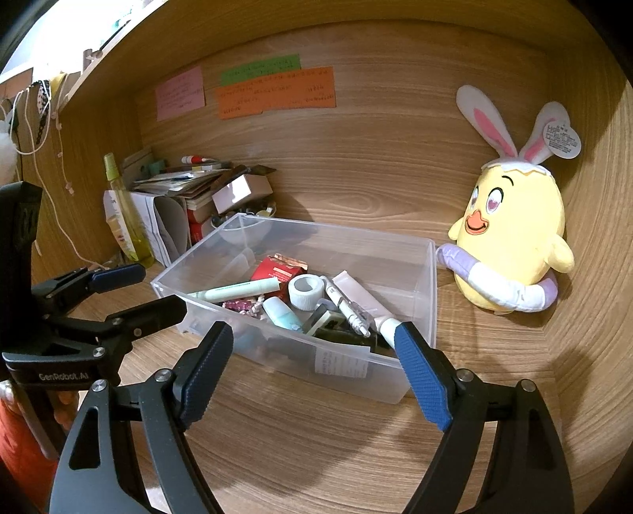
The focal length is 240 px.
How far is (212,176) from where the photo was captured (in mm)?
348

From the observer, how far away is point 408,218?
353mm

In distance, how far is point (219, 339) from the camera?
93 millimetres

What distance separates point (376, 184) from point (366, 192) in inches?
0.84

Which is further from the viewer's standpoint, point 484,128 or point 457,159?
point 457,159

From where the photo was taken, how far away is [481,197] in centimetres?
21.3

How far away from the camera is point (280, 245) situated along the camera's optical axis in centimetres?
32.6

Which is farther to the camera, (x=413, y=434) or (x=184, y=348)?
(x=184, y=348)

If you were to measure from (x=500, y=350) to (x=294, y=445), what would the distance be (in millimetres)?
228

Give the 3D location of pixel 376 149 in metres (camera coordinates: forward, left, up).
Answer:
(0.313, -0.091, 0.162)

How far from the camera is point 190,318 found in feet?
0.729

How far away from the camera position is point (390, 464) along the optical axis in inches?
5.18

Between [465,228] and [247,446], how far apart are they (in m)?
0.309

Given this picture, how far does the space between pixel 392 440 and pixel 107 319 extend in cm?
21.2

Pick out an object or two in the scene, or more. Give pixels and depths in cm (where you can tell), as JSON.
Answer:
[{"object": "red box", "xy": [277, 273], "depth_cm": 28.9}, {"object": "clear plastic bin", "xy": [429, 277]}, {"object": "mint tube", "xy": [241, 293], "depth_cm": 25.6}, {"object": "white tape roll", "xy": [305, 293], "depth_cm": 25.9}, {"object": "white pen", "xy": [348, 308], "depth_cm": 21.7}, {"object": "yellow-green spray bottle", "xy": [125, 214], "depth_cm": 31.5}]

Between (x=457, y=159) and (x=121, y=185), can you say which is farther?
(x=121, y=185)

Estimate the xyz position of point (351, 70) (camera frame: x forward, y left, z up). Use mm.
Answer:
(256, -54, 263)

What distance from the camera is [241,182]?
33.8 centimetres
